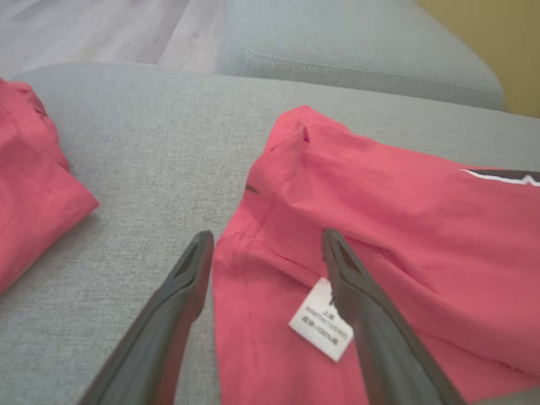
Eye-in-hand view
Q1. Report the depth value at the label at [320, 326]. [m]
A1. 0.120 metres

Q2. How far does the camera sit from point [37, 120], in m?
A2. 0.156 metres

Q3. From the label at [320, 326], how far is point [37, 120], in m?
A3. 0.193 metres

Q4. What's the camera depth reading for point [77, 198], in m?
A4. 0.142 metres

Q5. How much further away from here is point [386, 211] than point [215, 360], in m?
A5. 0.038 metres

Q6. How far away from the viewer does point [519, 188] sit, in m?
A6. 0.165 metres

